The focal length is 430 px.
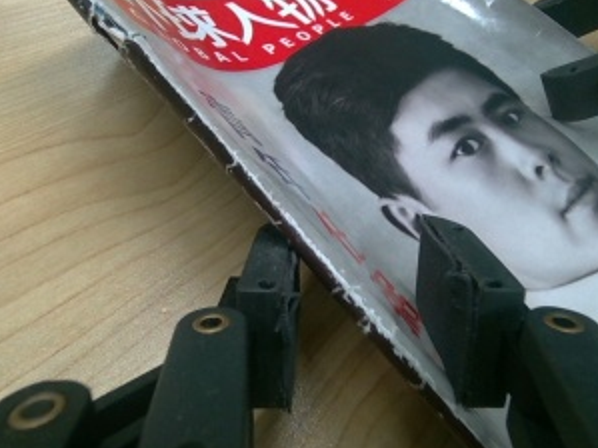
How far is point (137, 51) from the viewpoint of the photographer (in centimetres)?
11.0

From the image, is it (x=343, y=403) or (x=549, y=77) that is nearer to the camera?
(x=343, y=403)

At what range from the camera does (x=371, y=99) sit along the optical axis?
0.161 m

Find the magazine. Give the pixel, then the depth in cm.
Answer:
(451, 139), 15.6 cm

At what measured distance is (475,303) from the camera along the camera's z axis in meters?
0.072

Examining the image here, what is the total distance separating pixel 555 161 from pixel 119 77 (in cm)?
16.3

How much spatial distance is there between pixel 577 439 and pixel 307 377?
6.8 cm

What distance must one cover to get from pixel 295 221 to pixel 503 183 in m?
0.095

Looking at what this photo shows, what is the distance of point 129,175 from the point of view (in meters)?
0.133

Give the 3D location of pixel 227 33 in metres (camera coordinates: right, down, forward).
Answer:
(-0.028, -0.074, 0.168)

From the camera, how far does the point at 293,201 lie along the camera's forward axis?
0.096m

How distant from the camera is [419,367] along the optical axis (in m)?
0.075

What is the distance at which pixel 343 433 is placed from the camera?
10.1cm

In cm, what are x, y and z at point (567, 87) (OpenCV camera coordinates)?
(10.2, -5.2, 16.0)

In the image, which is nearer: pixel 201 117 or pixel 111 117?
pixel 201 117

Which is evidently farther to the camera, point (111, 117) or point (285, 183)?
point (111, 117)

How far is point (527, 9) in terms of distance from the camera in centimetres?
19.8
